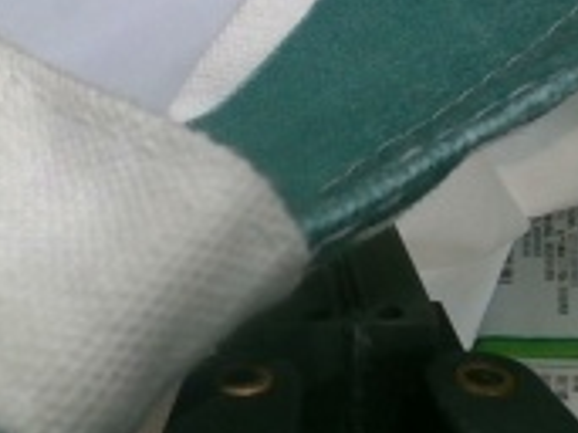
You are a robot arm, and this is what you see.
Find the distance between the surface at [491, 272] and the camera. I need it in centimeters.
20.4cm.

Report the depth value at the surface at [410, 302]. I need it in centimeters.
8.4cm.

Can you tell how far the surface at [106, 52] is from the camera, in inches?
10.3in.

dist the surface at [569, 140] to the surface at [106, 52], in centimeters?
15.9cm.

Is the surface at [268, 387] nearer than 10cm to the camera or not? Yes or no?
Yes.

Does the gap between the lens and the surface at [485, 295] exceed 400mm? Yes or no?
No.

